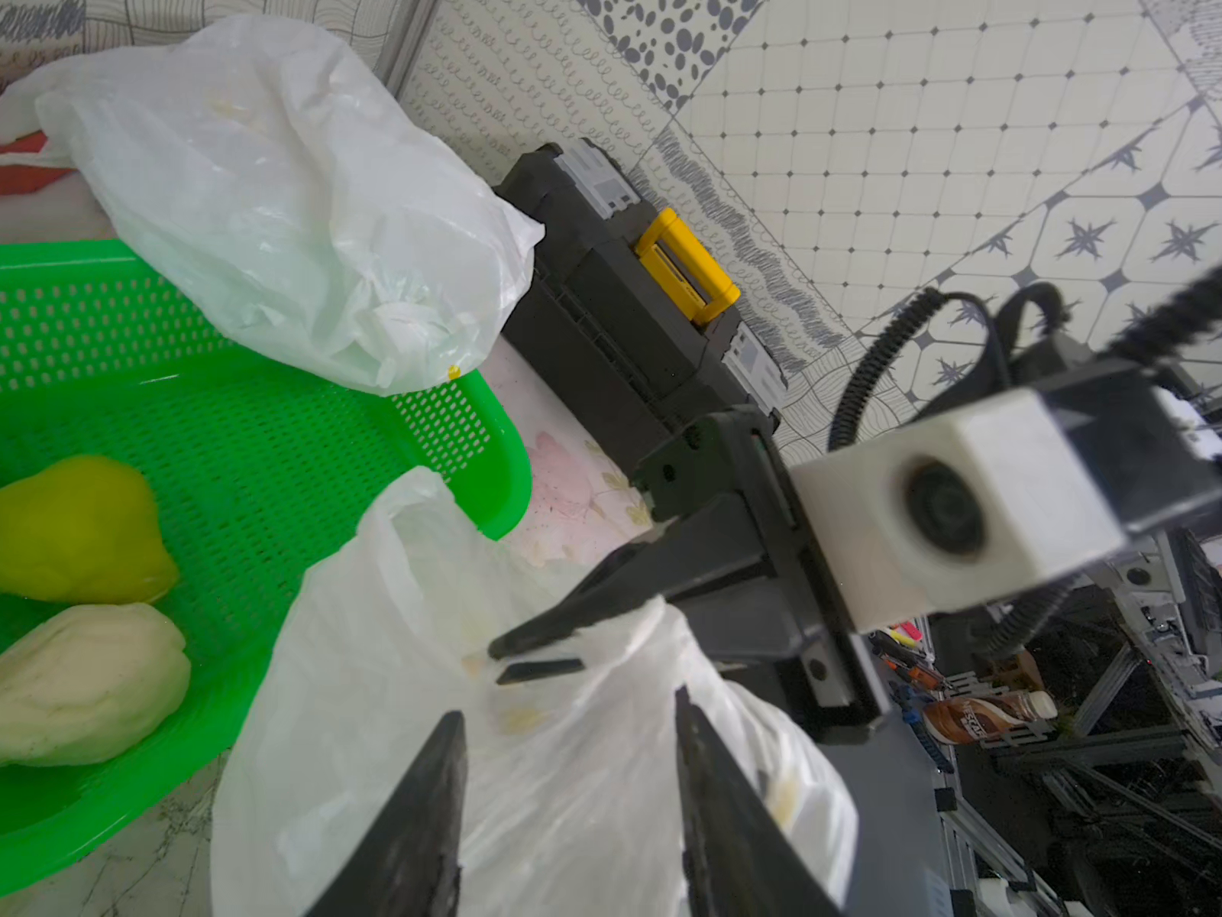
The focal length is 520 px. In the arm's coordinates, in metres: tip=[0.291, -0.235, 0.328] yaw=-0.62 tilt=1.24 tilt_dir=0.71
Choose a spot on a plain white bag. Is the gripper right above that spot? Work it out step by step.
Plain white bag: at (265, 176)
Where the gripper would land: (257, 849)
Offset right in the image ~ -0.143 m
Offset up in the image ~ 0.345 m
Image right, in the arm's axes = (cos(yaw), sin(yaw)) = (cos(-0.62), sin(-0.62)) = (0.814, -0.581)
Image up, in the arm's axes = (-sin(yaw), cos(yaw)) = (0.581, 0.814)
Move = offset right * image right + offset up * image up = -0.143 * (0.814, -0.581) + 0.345 * (0.581, 0.814) = (0.084, 0.364) m
New position = tip + move = (0.291, -0.235) + (0.084, 0.364) = (0.375, 0.129) m
Distance to move = sqrt(0.084**2 + 0.364**2) = 0.374 m
Lined up (within 0.02 m)? 0.374 >= 0.02, so no
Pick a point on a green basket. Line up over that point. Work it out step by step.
Green basket: at (56, 341)
Where the gripper would land: (257, 849)
Offset right in the image ~ -0.199 m
Offset up in the image ~ 0.218 m
Image right, in the arm's axes = (cos(yaw), sin(yaw)) = (cos(-0.62), sin(-0.62)) = (0.814, -0.581)
Image up, in the arm's axes = (-sin(yaw), cos(yaw)) = (0.581, 0.814)
Move = offset right * image right + offset up * image up = -0.199 * (0.814, -0.581) + 0.218 * (0.581, 0.814) = (-0.035, 0.293) m
New position = tip + move = (0.291, -0.235) + (-0.035, 0.293) = (0.256, 0.058) m
Distance to move = sqrt((-0.035)**2 + 0.293**2) = 0.295 m
Lined up before the move (within 0.02 m)? 0.295 >= 0.02, so no
